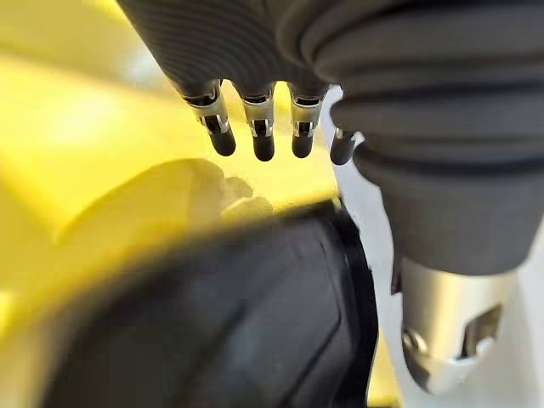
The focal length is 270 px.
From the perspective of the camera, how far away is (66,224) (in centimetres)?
18.8

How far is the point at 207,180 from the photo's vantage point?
0.18m

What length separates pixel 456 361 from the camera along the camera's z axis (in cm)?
7.6

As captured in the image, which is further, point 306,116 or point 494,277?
point 306,116

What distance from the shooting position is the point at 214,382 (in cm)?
16.5

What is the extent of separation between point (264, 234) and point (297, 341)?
68 millimetres

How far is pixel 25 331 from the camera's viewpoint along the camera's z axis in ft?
0.52

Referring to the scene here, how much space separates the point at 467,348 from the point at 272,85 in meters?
0.11

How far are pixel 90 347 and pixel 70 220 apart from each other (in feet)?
0.30

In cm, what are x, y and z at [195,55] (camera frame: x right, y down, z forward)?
(-2.6, -5.1, 8.3)

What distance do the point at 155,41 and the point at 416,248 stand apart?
9.3cm

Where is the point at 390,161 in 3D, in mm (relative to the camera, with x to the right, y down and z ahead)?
(25, -13, 60)

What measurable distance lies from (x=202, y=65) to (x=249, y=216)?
0.12 m

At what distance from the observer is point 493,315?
0.222ft

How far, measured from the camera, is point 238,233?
0.16 m

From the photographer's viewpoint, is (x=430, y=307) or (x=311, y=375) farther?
(x=311, y=375)

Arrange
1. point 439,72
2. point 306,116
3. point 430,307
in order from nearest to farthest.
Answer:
point 439,72 → point 430,307 → point 306,116

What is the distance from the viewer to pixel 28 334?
6.19 inches

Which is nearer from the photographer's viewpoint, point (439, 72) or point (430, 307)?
point (439, 72)

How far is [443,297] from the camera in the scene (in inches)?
2.69

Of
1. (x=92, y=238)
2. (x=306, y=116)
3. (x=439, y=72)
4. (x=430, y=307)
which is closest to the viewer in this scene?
(x=439, y=72)

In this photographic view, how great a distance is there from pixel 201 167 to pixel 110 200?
0.08m

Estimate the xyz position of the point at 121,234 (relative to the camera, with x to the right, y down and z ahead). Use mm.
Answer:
(-114, 11, 195)
